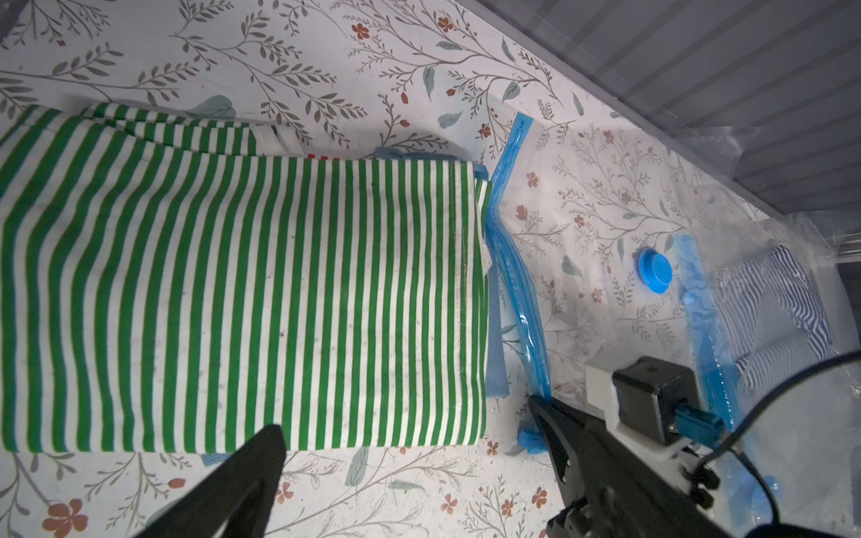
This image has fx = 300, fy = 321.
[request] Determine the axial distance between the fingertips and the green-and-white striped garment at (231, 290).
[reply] 0.083m
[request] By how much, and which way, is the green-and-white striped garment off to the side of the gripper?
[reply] left: 0.110m
